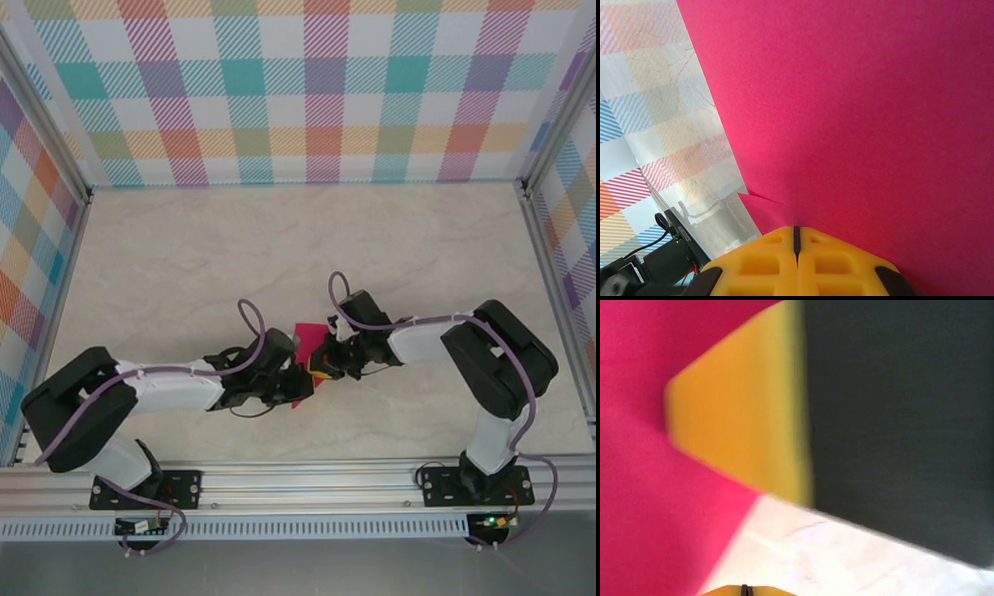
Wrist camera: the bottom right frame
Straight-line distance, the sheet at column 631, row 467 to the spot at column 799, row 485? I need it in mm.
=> Estimated: 44 millimetres.
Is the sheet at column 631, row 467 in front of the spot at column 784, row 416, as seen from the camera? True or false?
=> false
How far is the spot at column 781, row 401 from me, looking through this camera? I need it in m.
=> Close to 0.065 metres.
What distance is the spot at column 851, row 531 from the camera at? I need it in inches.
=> Approximately 6.0 inches.
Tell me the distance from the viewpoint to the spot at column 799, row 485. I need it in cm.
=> The camera is 6.7 centimetres from the spot at column 799, row 485.
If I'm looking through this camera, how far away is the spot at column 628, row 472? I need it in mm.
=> It's roughly 87 millimetres from the lens.
